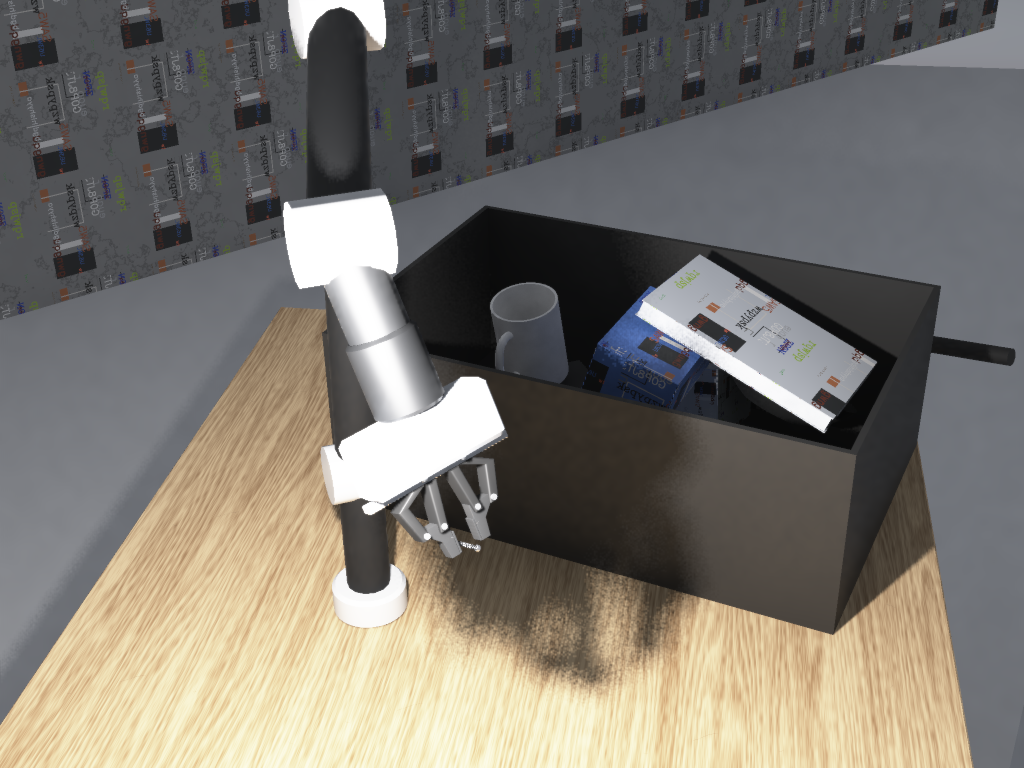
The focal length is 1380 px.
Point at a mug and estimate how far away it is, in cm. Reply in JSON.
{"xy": [529, 337], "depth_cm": 163.0}
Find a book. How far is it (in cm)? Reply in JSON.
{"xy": [758, 341], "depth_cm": 154.1}
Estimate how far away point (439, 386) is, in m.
0.96
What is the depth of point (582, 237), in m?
1.80
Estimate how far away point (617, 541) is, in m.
1.49
